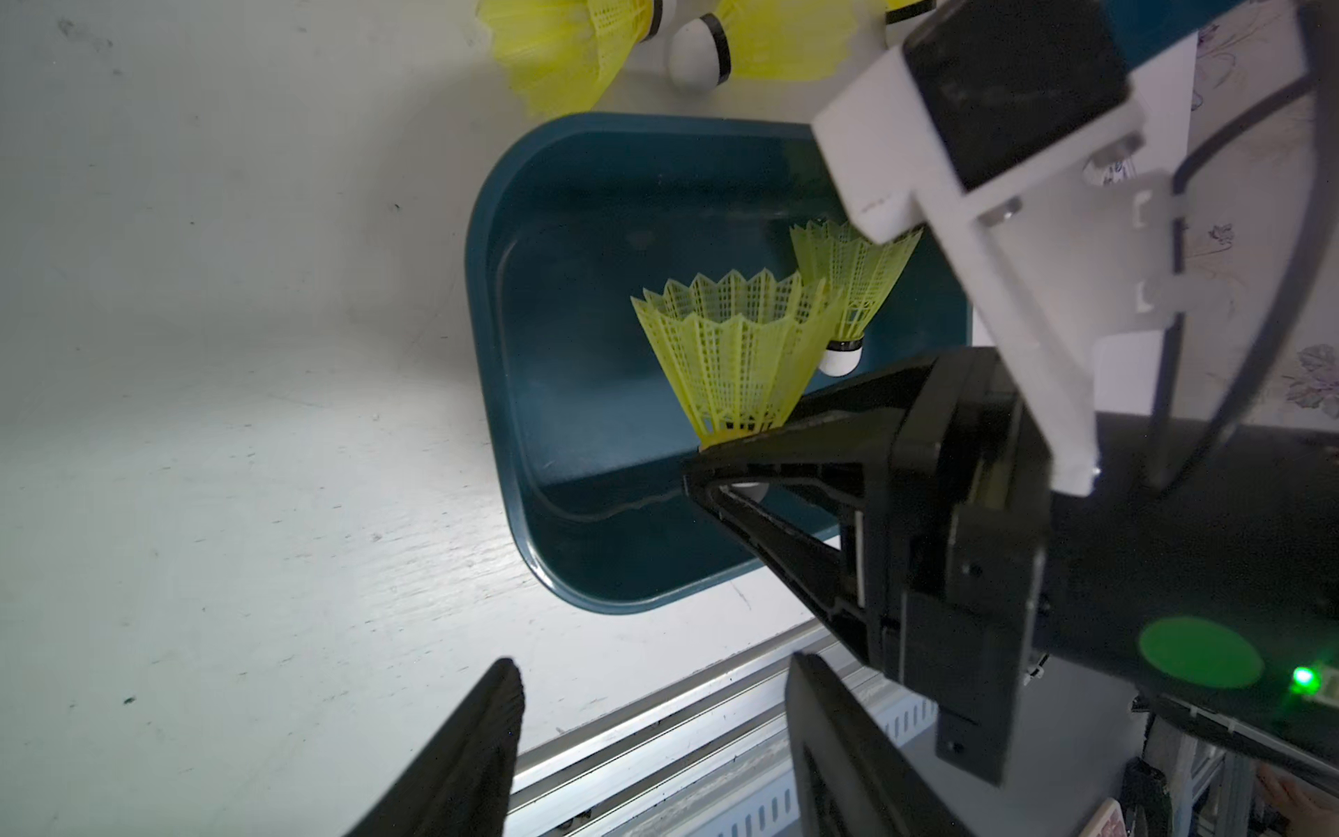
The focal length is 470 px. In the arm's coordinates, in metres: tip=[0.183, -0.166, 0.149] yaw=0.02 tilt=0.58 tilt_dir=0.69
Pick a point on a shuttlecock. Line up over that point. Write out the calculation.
Shuttlecock: at (736, 335)
Spot straight below the gripper: (529, 499)
Offset right in the image ≈ 0.051 m
Offset up in the image ≈ 0.066 m
Image right, in the arm's axes = (cos(yaw), sin(yaw)) = (cos(0.02), sin(0.02)) = (1.000, 0.020)
Image up, in the arm's axes = (-sin(yaw), cos(yaw)) = (-0.020, 1.000)
Move = offset right · image right + offset up · image up = 0.051 · (1.000, 0.020) + 0.066 · (-0.020, 1.000) = (0.050, 0.067) m
New position = tip + move = (0.183, -0.166) + (0.050, 0.067) = (0.233, -0.099) m
Length of the move = √(0.050² + 0.067²) = 0.084 m
Lined up already (within 0.02 m)? 0.084 ≥ 0.02, so no
